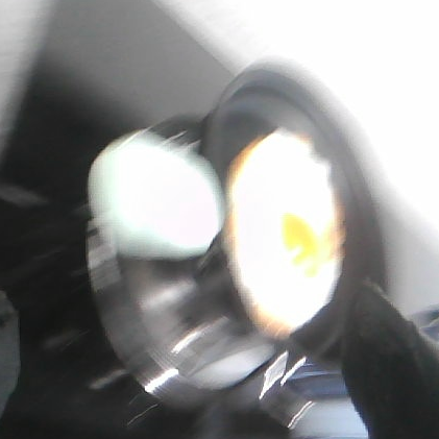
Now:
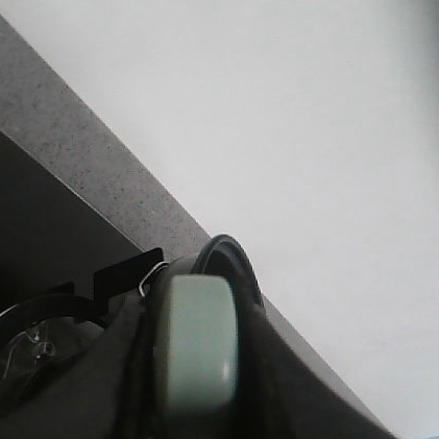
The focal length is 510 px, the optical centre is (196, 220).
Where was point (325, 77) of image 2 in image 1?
out of view
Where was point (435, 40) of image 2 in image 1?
out of view
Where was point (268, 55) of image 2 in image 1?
out of view
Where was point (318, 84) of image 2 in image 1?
out of view
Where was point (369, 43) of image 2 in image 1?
out of view
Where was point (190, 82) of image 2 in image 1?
out of view
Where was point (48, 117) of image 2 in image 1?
out of view
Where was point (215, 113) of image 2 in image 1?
out of view
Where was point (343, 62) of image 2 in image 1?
out of view
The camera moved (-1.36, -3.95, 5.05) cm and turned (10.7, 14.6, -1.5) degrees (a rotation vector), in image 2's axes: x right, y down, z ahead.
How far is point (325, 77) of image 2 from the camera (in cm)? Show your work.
In image 1: out of view, so can't triangulate
Estimated depth ≈ 40.6 cm
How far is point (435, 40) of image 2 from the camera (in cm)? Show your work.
In image 1: out of view, so can't triangulate
Estimated depth ≈ 38.1 cm
